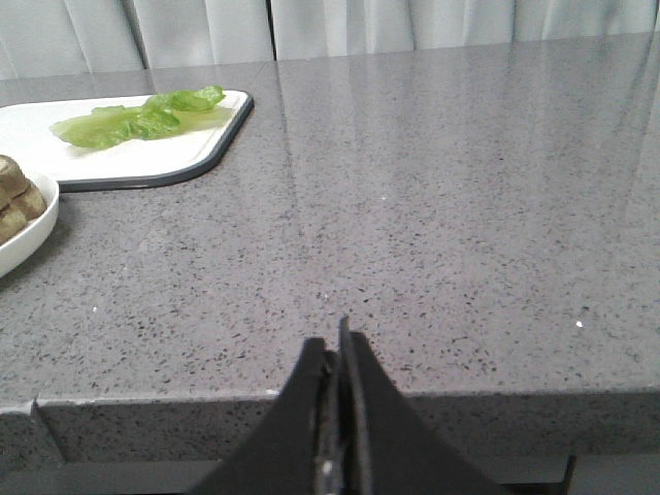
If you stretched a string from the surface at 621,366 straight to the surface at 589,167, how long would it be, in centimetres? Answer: approx 19cm
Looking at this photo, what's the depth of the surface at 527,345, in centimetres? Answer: That's 21cm.
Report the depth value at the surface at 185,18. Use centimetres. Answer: The depth is 74cm.
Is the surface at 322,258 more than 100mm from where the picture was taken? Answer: yep
